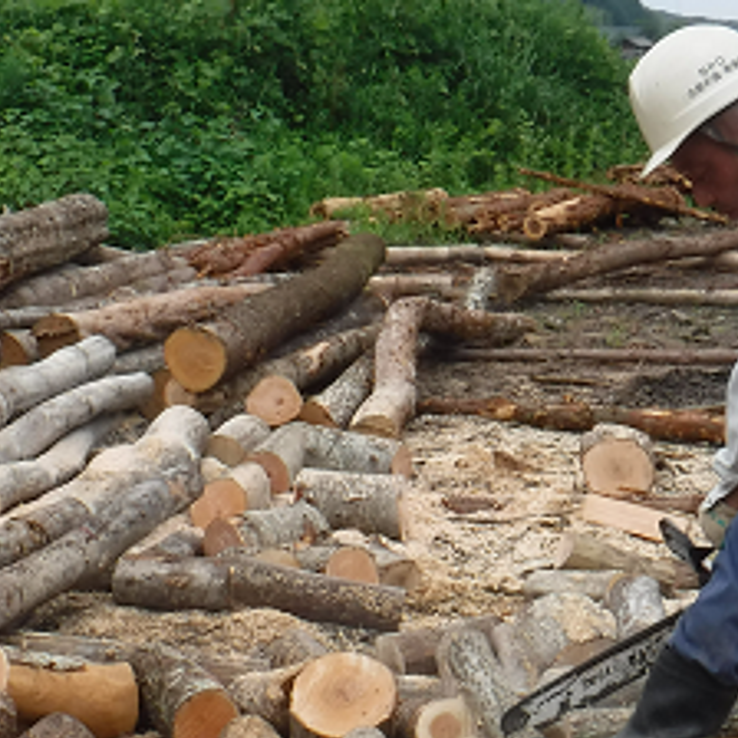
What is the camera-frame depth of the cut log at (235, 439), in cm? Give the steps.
Opposite edges: (212, 458), (257, 418)
Physical span parallel to the image plane ≈ 28.9 cm
Span in pixels = √((257 - 212)² + (458 - 418)²) = 60 px
Focal length ≈ 1410 px
Distance from the camera = focal length · physical span / span in pixels = 1410 · 28.9 / 60 = 679.1 cm
